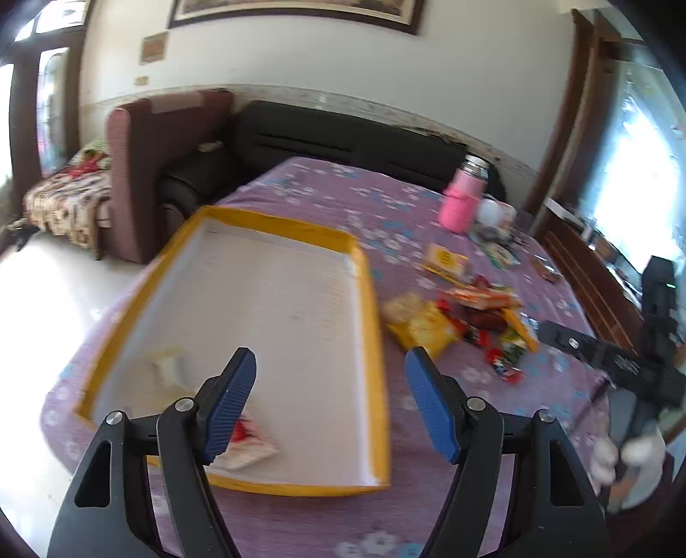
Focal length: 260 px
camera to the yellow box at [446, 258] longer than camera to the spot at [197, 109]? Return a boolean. false
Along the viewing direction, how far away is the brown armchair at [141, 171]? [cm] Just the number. 96.3
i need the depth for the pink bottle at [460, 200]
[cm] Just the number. 52.4
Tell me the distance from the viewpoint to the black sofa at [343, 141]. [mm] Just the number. 1421
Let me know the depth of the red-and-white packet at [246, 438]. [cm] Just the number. 16.9
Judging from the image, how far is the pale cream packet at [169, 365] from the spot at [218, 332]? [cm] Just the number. 6.7
